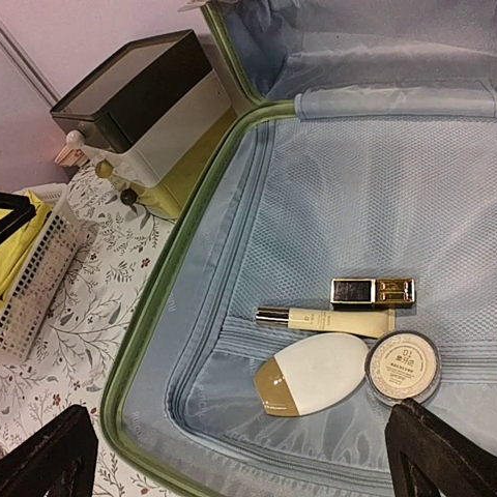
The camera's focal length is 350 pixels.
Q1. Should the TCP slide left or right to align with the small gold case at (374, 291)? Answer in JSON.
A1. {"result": "right"}

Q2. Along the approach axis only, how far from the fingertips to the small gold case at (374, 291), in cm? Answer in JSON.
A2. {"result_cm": 18.1}

